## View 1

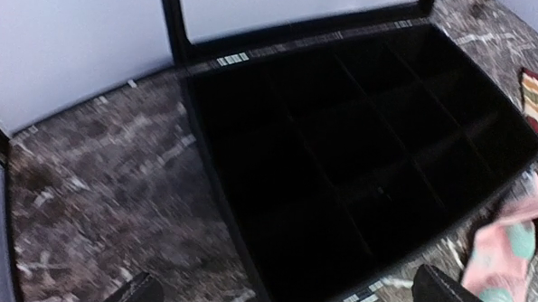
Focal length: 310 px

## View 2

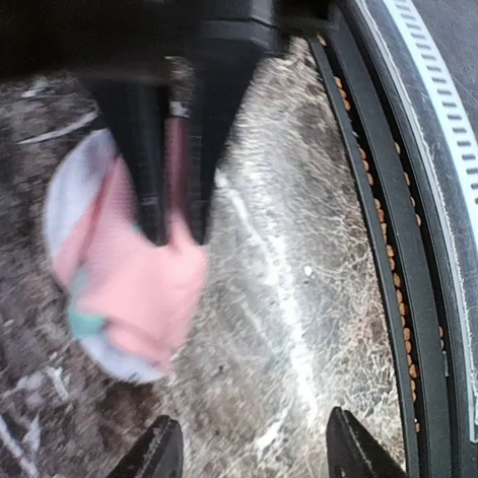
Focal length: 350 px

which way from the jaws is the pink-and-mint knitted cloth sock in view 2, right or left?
Left.
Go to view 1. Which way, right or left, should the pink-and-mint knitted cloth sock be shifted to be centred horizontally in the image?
Left.
